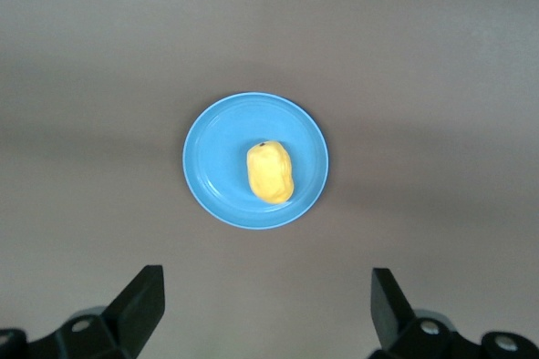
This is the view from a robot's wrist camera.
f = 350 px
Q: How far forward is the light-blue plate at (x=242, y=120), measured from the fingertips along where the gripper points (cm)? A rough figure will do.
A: 33
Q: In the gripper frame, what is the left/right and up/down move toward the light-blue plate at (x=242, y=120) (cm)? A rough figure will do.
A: left 6, up 6
